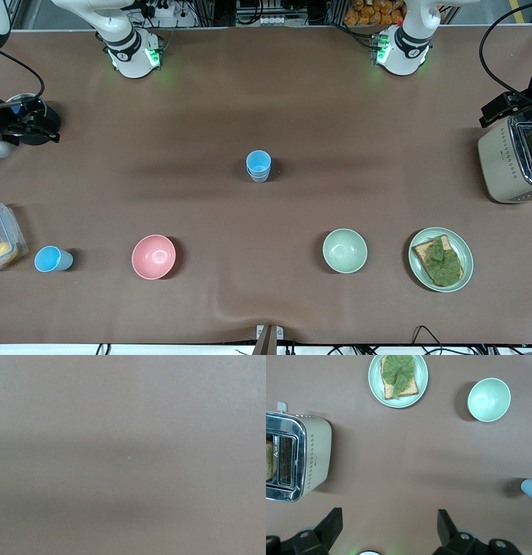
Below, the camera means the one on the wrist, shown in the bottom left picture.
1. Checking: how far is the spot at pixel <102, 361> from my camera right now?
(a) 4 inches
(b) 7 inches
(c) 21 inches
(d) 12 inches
c
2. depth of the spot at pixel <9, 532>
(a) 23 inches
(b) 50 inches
a
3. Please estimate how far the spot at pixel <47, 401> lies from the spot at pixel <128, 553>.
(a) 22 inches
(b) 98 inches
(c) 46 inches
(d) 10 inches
d
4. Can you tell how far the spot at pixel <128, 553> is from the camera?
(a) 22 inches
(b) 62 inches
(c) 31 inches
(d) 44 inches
a
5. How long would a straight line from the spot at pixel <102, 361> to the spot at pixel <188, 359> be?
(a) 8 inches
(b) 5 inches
b
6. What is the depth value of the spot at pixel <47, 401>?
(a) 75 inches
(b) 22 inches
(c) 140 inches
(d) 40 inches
b
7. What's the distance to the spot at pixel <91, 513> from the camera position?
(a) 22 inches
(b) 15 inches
a
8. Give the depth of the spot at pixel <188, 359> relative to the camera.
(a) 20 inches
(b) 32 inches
a
